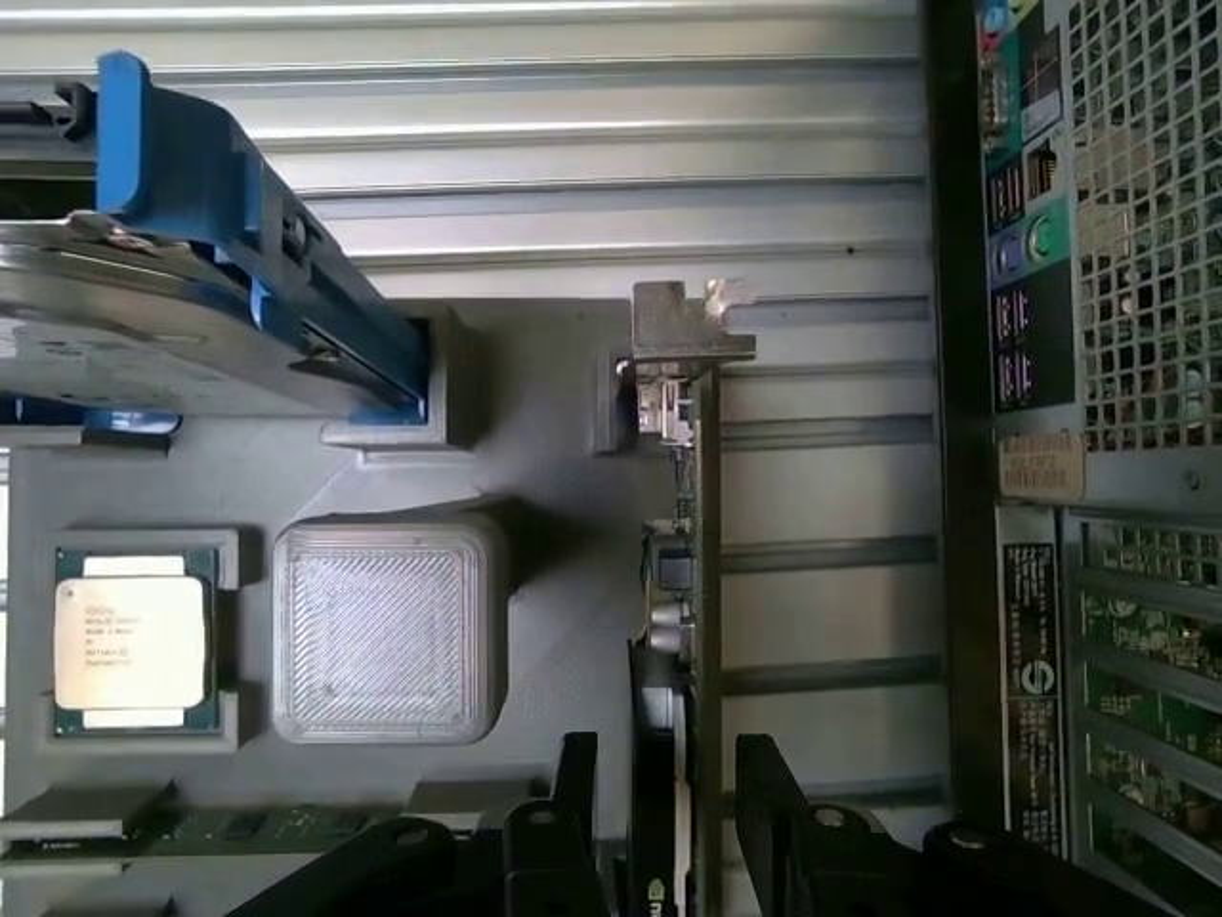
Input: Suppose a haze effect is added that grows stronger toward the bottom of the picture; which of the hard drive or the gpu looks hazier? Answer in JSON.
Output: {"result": "the gpu"}
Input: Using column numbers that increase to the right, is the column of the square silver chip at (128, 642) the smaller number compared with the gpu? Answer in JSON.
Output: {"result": "yes"}
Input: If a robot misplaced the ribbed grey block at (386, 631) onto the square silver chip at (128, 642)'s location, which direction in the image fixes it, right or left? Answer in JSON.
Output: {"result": "right"}
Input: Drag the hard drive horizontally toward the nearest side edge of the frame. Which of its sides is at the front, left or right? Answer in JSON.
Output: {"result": "left"}
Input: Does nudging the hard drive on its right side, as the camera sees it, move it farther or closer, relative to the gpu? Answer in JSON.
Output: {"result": "farther"}
